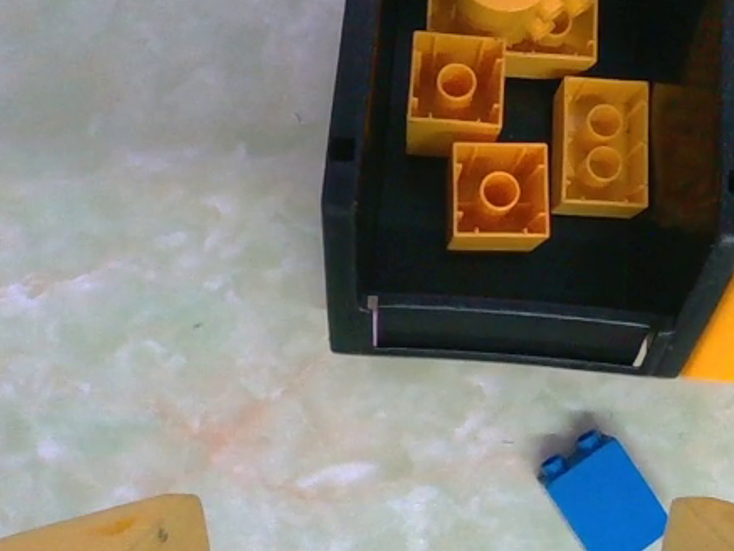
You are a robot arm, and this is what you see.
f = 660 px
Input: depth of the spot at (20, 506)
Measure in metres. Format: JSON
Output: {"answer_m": 0.255}
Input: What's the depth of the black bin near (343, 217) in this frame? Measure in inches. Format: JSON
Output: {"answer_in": 7.3}
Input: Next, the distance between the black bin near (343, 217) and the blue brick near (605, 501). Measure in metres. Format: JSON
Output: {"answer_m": 0.141}
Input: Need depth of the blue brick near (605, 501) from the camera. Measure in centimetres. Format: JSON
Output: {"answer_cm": 22.9}
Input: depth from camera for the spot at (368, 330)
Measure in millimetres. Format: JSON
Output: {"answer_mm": 216}
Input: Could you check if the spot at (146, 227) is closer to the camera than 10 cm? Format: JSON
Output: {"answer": false}
